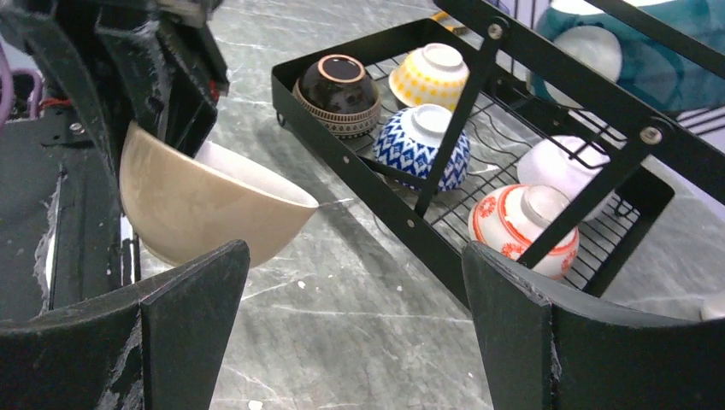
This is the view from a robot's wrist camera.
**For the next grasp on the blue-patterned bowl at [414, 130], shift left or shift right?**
Right

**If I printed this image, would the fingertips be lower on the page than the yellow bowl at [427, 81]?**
Yes

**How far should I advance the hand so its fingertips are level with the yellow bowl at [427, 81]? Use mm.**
348 millimetres

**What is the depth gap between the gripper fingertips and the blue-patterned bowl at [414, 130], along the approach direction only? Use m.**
0.234 metres

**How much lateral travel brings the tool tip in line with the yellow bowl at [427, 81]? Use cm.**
Right by 7.9 centimetres

